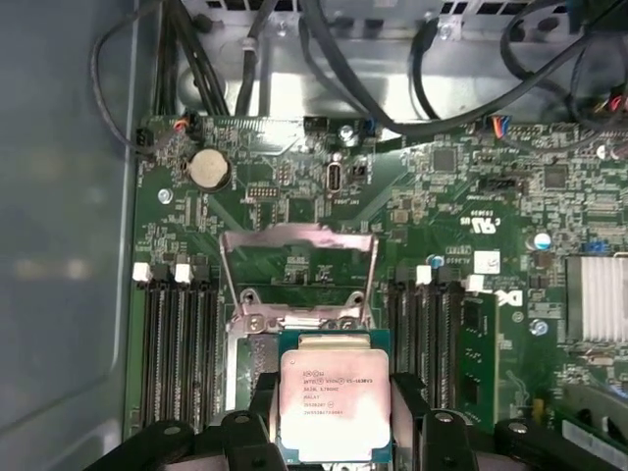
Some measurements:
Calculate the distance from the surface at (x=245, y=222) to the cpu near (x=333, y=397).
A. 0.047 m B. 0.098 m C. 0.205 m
B
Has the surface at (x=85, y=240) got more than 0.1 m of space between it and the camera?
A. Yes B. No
A
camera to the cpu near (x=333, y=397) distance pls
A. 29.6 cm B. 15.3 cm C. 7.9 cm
B
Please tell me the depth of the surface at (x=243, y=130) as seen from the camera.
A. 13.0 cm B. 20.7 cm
B
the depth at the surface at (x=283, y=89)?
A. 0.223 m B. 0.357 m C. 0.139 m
A
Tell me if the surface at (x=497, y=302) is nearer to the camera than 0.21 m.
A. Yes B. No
A
